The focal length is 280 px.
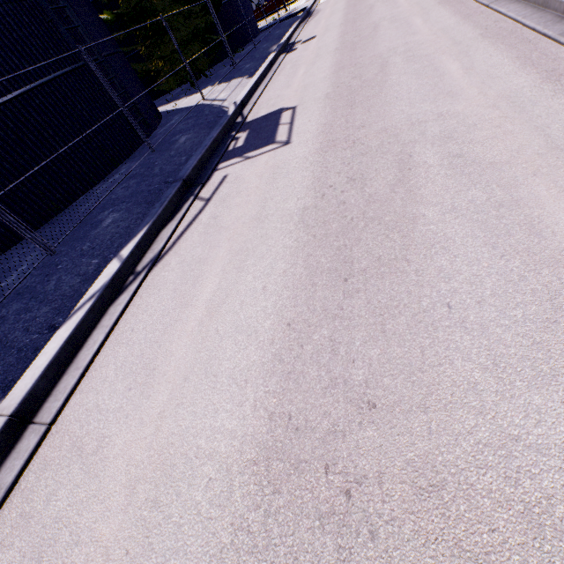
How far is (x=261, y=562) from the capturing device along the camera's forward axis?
174cm

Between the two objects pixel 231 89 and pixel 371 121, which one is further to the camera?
pixel 231 89

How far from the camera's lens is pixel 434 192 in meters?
3.33

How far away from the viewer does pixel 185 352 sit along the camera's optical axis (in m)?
3.17

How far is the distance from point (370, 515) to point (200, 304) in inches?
107

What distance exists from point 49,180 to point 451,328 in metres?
11.7

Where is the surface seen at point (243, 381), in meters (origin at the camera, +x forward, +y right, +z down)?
(2.63, -0.36, 0.93)

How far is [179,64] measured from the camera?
17312 mm

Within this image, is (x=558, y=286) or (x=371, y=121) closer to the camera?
(x=558, y=286)

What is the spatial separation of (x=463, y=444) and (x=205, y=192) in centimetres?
588

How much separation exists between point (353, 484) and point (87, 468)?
2.48m

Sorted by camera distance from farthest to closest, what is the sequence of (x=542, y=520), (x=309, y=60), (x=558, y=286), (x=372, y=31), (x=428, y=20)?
(x=309, y=60) → (x=372, y=31) → (x=428, y=20) → (x=558, y=286) → (x=542, y=520)

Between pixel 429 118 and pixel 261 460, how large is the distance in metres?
5.26

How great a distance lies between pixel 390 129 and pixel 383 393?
176 inches

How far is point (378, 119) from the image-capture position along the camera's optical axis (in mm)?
5184

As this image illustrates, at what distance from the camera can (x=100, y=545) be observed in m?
2.16

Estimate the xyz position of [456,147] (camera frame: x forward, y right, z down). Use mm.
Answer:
(3742, 2310, -1783)

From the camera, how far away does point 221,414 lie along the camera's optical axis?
8.18 feet

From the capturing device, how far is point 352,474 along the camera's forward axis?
6.09 ft

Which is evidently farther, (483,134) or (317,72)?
(317,72)

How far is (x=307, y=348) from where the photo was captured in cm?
260

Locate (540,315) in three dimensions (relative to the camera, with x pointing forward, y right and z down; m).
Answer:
(2.05, 1.88, 0.25)

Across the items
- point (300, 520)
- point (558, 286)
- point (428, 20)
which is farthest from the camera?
point (428, 20)
